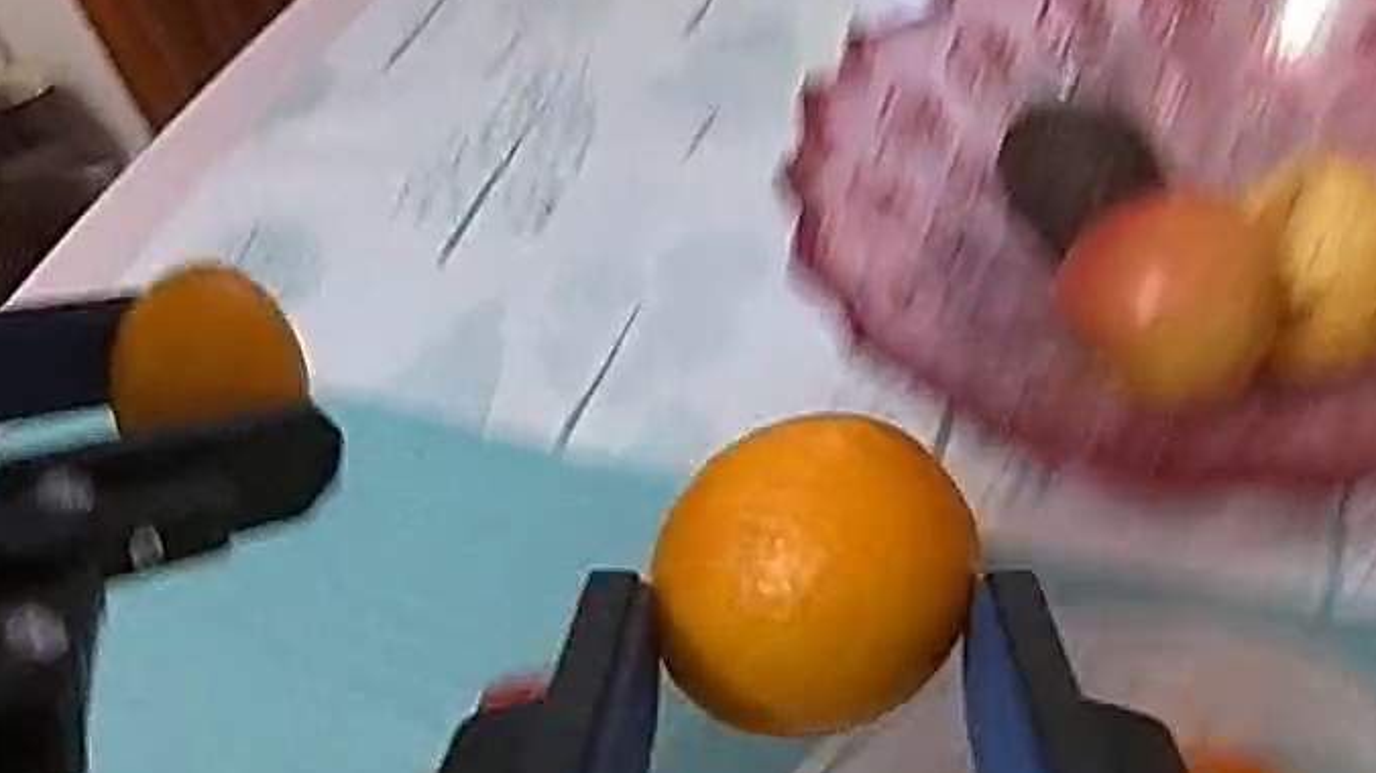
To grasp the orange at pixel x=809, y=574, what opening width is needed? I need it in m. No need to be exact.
roughly 0.03 m
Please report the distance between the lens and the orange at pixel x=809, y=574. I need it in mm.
roughly 114 mm
